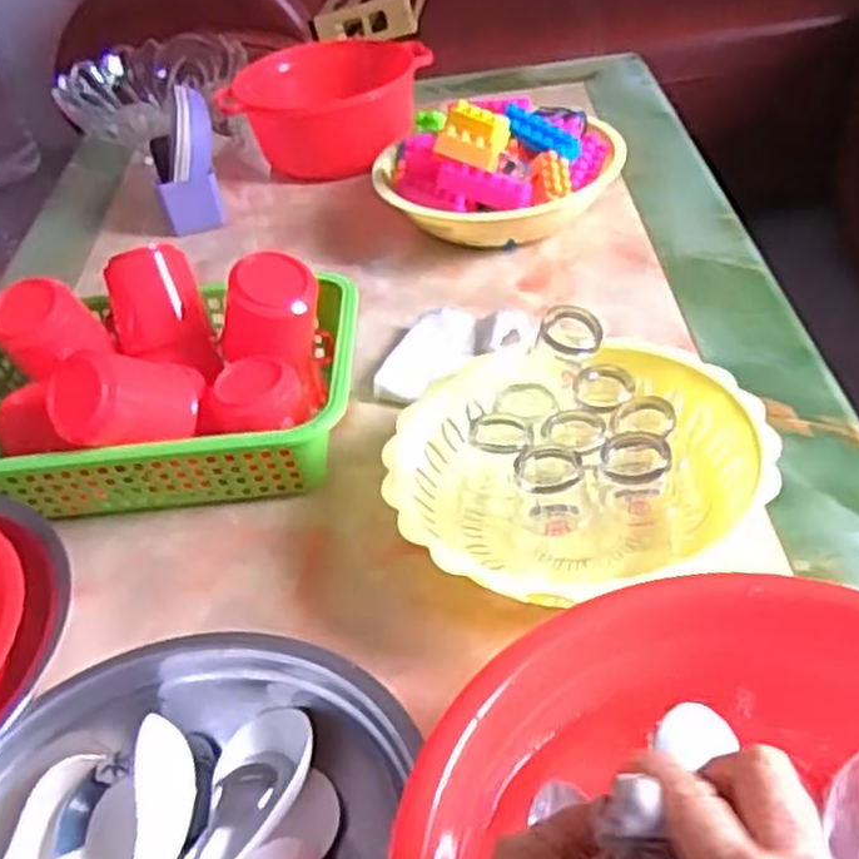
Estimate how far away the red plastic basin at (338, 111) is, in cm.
113.0
